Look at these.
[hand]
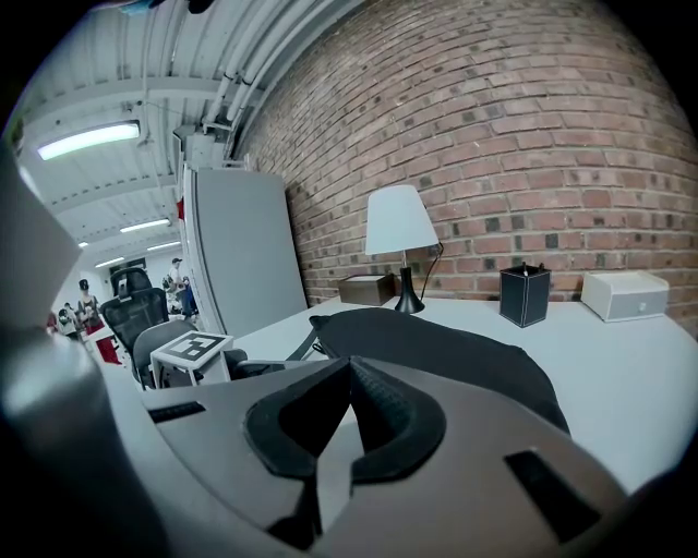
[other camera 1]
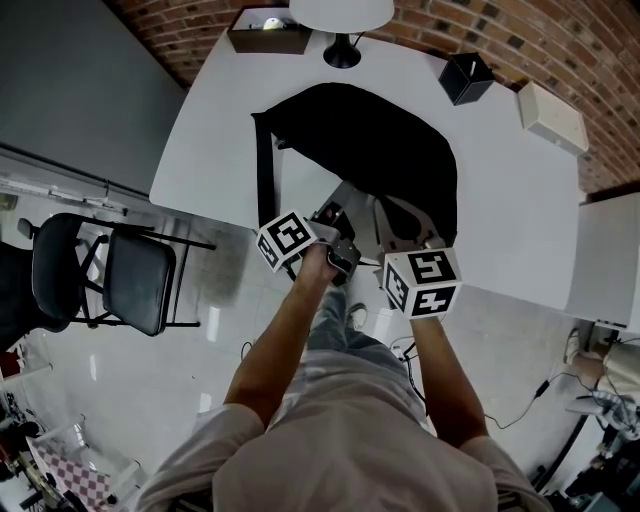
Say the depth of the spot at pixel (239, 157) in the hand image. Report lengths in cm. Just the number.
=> 158.9
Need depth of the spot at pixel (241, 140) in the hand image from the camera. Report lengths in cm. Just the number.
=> 148.8
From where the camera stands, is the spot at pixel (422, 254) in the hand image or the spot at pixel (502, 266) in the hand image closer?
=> spot at pixel (502, 266) in the hand image
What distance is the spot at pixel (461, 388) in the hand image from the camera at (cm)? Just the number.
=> 6.0
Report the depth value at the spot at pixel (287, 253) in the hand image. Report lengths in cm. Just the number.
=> 94.5
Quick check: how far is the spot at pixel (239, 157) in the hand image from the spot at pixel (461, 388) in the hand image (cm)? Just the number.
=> 263.6
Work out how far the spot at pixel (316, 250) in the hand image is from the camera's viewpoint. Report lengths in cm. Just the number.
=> 95.4
